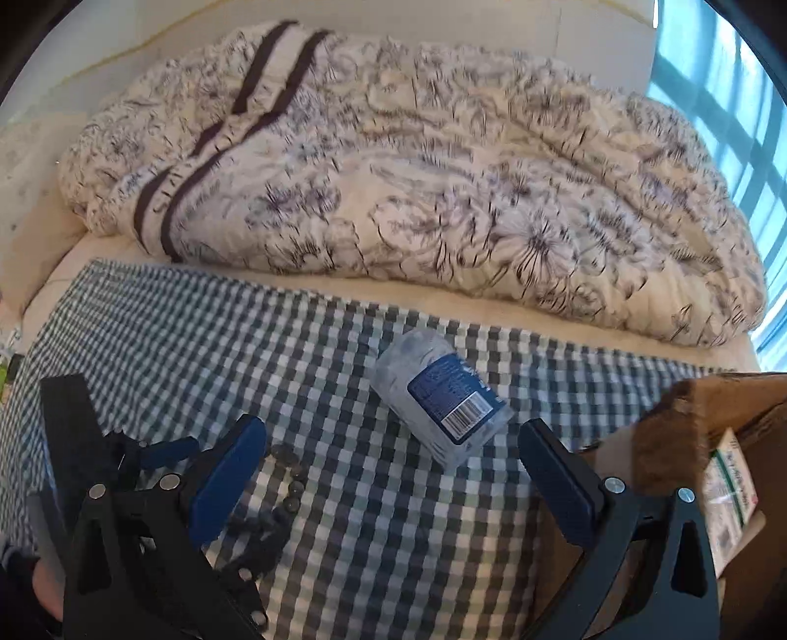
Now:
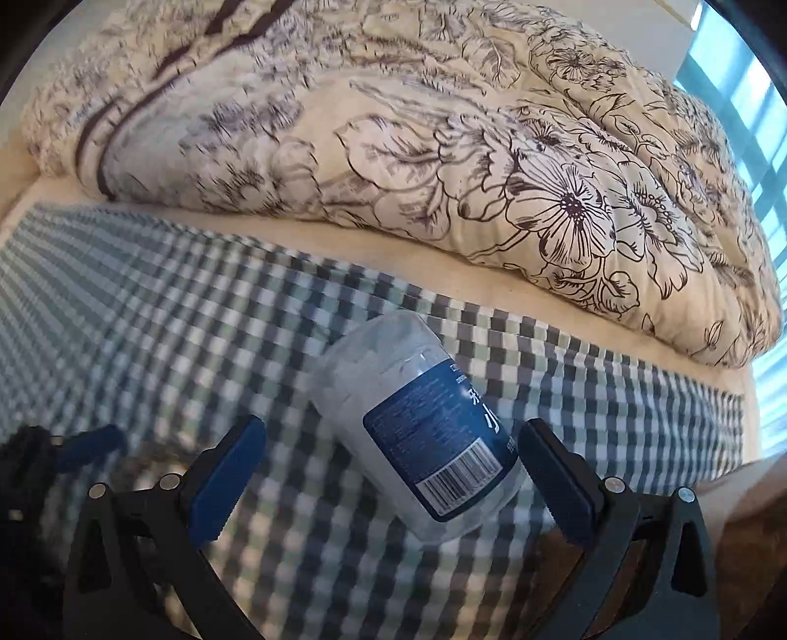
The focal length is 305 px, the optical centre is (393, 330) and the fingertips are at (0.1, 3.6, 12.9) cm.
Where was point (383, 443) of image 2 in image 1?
[419, 398]
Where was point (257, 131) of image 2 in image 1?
[309, 213]
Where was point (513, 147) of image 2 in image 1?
[491, 208]
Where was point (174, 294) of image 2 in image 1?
[259, 333]
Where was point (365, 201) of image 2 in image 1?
[394, 261]
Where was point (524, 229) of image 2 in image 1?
[504, 267]
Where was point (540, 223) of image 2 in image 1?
[515, 261]
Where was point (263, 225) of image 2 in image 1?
[320, 281]
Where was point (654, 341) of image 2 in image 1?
[631, 334]
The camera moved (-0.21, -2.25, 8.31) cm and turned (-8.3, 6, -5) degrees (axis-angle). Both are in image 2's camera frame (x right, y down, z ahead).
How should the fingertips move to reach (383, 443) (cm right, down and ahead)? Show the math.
Match in image 1: (419, 398)
Lens distortion: small
Without the rotation = (419, 398) rotated by (8.3, -6, 5) degrees = (383, 353)
Disparity in y = 353 - 443 = -90 px
Pixels from centre = 353 - 330 = 23 px
Depth = (focal length * move down - pixels from centre * move ahead) / disparity = (305 * (-2.25) - 23 * 8.31) / (-90) = (-686.25 - 191.13) / (-90) = -877.38 / (-90) = 9.7 cm
Right of the camera ~ -0.3 cm
Down from the camera ~ 3.8 cm
Offset = (right, down, depth) - fingertips = (-0.3, 3.8, 9.7) - (0.1, 3.6, 12.9) = (-0.4, 0.2, -3.2) cm
If I closed now, would that point be between the fingertips? maybe
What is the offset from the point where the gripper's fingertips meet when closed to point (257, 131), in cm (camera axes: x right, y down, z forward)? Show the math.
Match in image 1: (309, 213)
Lens distortion: too large to triangulate
Depth by eye ~ 16.6 cm
Right of the camera ~ -9.6 cm
Down from the camera ~ -14.1 cm
Offset = (right, down, depth) - fingertips = (-9.6, -14.1, 16.6) - (0.1, 3.6, 12.9) = (-9.7, -17.7, 3.7) cm
If I closed now, would that point be between the fingertips? no
